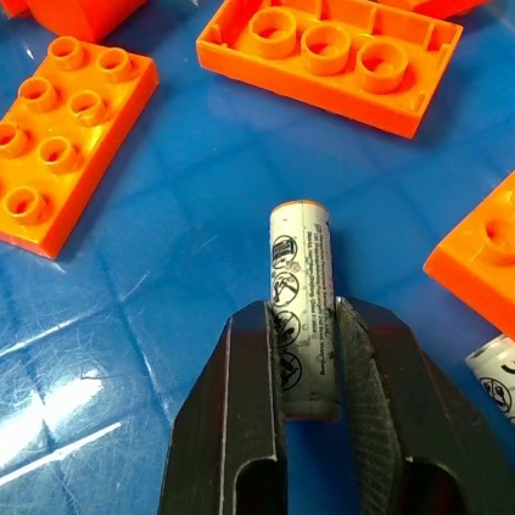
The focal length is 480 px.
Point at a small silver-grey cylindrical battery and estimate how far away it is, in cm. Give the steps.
Pixel: (301, 253)
Endpoints: (273, 312), (334, 309)
Span in pixels = √((334 − 273)² + (312 − 309)²) = 61 px
Actual span ≈ 1.2 cm
Depth = focal length × actual span / span in pixels = 480 × 1.2 / 61 = 9.4 cm
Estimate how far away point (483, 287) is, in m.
0.095
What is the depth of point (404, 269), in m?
0.112
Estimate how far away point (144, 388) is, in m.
0.107
